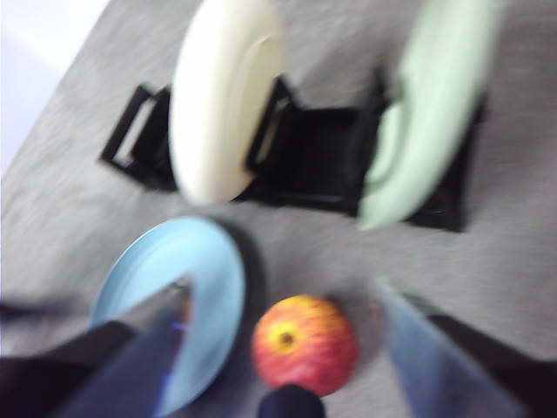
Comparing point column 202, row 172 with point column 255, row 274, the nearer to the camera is point column 202, row 172.
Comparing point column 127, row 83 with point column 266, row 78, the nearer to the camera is point column 266, row 78.
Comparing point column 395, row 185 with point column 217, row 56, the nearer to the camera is point column 395, row 185.
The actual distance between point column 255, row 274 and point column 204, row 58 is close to 210 mm.
